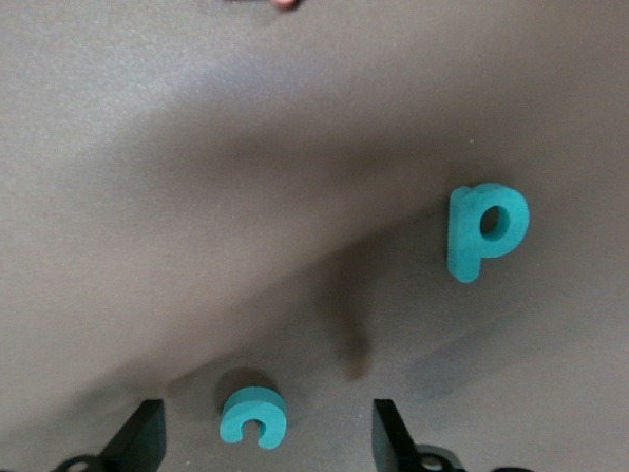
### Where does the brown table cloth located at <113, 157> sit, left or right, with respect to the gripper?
Left

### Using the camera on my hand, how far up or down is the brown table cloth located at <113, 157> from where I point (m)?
Up by 0.096 m

